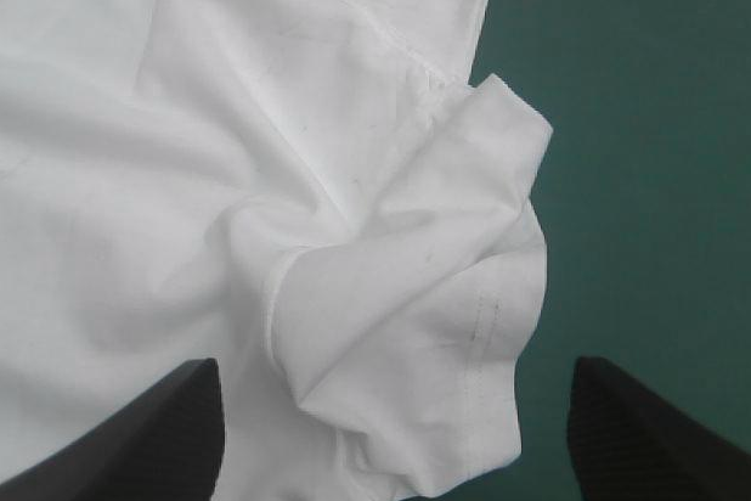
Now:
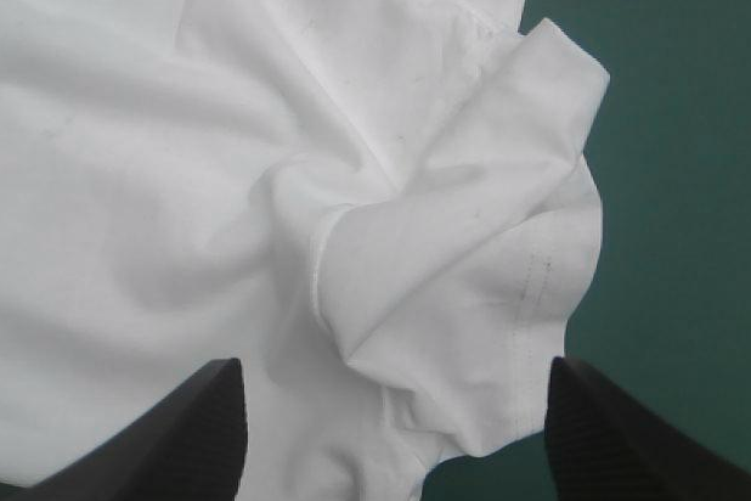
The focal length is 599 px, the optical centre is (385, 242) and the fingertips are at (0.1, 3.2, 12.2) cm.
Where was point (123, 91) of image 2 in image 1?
[79, 133]
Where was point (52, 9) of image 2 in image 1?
[11, 51]
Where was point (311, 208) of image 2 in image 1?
[267, 250]
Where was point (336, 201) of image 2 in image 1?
[291, 243]
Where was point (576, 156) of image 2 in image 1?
[522, 202]
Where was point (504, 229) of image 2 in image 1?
[455, 272]
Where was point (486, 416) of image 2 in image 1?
[438, 456]
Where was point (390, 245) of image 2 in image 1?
[343, 288]
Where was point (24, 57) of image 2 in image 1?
out of view
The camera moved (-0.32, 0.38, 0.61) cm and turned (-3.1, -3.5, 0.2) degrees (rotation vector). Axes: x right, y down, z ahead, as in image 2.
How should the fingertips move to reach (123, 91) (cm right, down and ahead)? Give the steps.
In image 1: (79, 133)
Lens distortion: small, but there's too little parallax to triangulate reliably
Estimated depth ≈ 24.3 cm
Right of the camera = (x - centre x) · depth / focal length = (123 - 385) · 24.3 / 599 = -10.6 cm
Down from the camera = (y - centre y) · depth / focal length = (91 - 242) · 24.3 / 599 = -6.1 cm
From the fingertips = (right, down, depth) - fingertips = (-10.6, -6.1, 24.3) - (0.1, 3.2, 12.2) = (-10.7, -9.3, 12.1) cm
Between the fingers? no
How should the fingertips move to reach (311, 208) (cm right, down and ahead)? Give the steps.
In image 1: (267, 250)
Lens distortion: small
Without the rotation = (267, 250) rotated by (3.1, 3.5, -0.2) degrees = (305, 218)
Parallax in y = 218 - 208 = 10 px
Pixels from centre = 218 - 242 = -24 px
Depth = (focal length · move down - pixels from centre · move ahead) / parallax = (599 · 0.38 - (-24) · 0.61) / 10 = (227.62 - (-14.64)) / 10 = 242.26 / 10 = 24.2 cm
Right of the camera = (x - centre x) · depth / focal length = (311 - 385) · 24.2 / 599 = -3.0 cm
Down from the camera = (y - centre y) · depth / focal length = (208 - 242) · 24.2 / 599 = -1.4 cm
From the fingertips = (right, down, depth) - fingertips = (-3.0, -1.4, 24.2) - (0.1, 3.2, 12.2) = (-3.1, -4.6, 12.0) cm
Between the fingers? no
